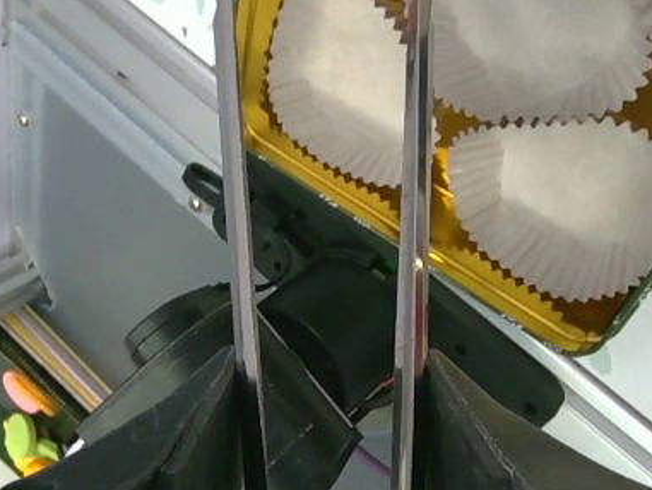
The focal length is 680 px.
Camera-to-spot at pixel (438, 292) range?
The camera is 30.5 cm from the spot at pixel (438, 292).

Give the 3D distance separating the spot at pixel (182, 29) and the spot at pixel (515, 434).
Around 30.3 cm, point to point.

Camera distance of the spot at pixel (182, 29)?
About 34.6 cm from the camera.

whats closer to the camera the spot at pixel (515, 434) or the spot at pixel (521, 89)
The spot at pixel (515, 434) is nearer the lens.

Can you see whether the spot at pixel (117, 220) or the spot at pixel (384, 14) is farther from the camera?
My answer is the spot at pixel (117, 220).

Estimate, in the real 3D scene, the distance from the spot at pixel (438, 292) to the spot at pixel (384, 14).
Around 12.2 cm.

For this image, determine the depth of the spot at pixel (146, 43).
I'd say 36.6 cm.

